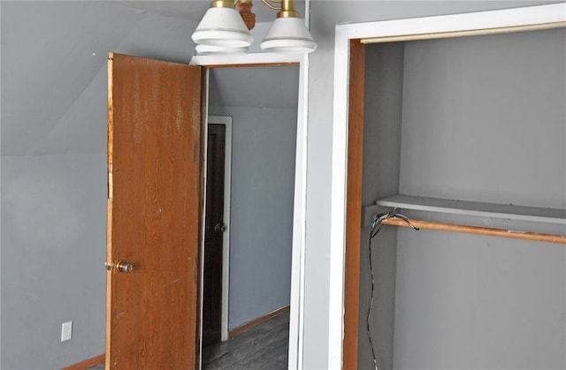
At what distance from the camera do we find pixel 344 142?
2494 millimetres

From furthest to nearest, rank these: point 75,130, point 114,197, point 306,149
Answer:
1. point 75,130
2. point 114,197
3. point 306,149

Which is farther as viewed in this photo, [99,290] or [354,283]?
[99,290]

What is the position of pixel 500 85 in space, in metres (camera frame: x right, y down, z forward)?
(0.93, -0.43, 2.75)

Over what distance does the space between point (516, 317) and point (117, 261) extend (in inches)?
72.5

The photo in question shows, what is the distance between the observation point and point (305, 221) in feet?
8.54

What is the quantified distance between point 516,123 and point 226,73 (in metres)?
1.92

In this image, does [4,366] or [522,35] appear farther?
[4,366]

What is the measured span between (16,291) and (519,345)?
2.59 metres

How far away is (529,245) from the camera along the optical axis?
8.93ft

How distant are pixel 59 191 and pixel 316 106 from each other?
1.83m

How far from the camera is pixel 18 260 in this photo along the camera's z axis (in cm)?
351

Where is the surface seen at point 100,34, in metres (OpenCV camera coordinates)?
(-0.89, -0.74, 3.14)

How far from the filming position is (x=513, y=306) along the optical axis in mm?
2789

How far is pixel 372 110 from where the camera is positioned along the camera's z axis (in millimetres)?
2746

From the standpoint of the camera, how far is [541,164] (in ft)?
8.75

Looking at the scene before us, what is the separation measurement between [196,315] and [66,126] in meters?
1.30

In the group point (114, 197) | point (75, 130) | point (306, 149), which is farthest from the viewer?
point (75, 130)

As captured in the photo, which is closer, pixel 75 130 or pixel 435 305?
pixel 435 305

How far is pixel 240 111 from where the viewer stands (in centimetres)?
455

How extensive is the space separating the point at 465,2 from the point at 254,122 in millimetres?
2609

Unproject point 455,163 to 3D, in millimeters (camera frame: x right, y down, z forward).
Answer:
(769, -95, 2877)

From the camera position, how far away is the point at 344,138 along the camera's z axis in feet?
8.18
